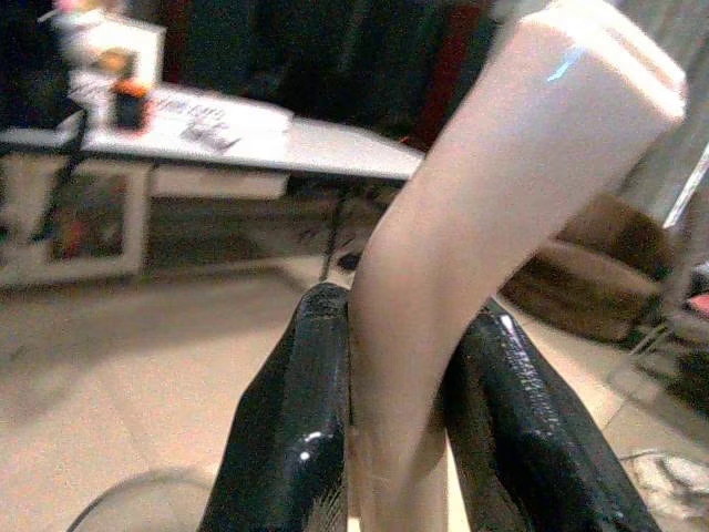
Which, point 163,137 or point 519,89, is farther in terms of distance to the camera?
point 163,137

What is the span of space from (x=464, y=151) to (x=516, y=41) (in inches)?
0.69

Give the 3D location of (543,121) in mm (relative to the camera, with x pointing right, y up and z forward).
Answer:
(26, 19, 61)

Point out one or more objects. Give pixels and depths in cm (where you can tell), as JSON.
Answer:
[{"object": "pale dustpan handle", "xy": [521, 144], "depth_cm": 6.1}, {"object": "brown sofa", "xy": [586, 288]}]

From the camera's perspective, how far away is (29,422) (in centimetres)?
89.8

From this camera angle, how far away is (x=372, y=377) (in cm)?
7.6

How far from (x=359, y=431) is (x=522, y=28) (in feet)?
0.234

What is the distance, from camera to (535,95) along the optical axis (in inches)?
2.40

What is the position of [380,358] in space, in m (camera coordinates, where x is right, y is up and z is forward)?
(0.004, -0.016, 0.074)

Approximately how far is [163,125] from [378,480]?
0.941 meters

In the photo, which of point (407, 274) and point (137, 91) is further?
point (137, 91)

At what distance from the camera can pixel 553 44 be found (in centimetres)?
6.0

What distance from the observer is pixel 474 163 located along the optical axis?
0.063m

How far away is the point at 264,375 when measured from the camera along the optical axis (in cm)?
6.5

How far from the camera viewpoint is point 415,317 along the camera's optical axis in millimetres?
69

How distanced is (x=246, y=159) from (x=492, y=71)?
85.9cm

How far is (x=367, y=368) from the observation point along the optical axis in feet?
0.249

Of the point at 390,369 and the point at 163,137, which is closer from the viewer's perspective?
the point at 390,369
